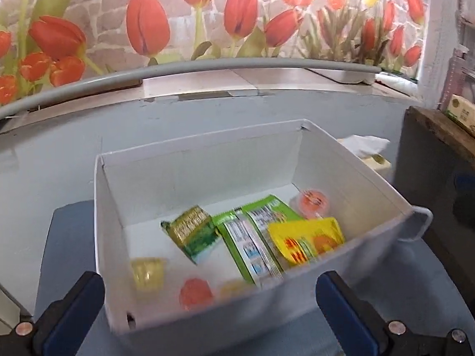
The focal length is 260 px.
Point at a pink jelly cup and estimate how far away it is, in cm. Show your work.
Position in the image: (196, 292)
Edge pixels: (178, 297), (210, 288)
Size in pixels = sqrt((210 - 178)^2 + (297 - 288)^2) = 33 px
Actual size: about 3.5 cm
Distance = focal length * actual size / size in pixels = 260 * 3.5 / 33 = 27.6 cm
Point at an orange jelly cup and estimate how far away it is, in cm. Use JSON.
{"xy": [313, 200], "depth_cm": 33.7}
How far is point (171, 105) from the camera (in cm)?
39.9
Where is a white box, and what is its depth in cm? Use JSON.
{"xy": [213, 321], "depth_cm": 15.8}
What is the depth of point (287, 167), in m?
0.386
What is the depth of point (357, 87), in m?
0.506
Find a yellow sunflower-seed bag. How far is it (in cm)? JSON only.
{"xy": [305, 240], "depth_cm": 26.2}
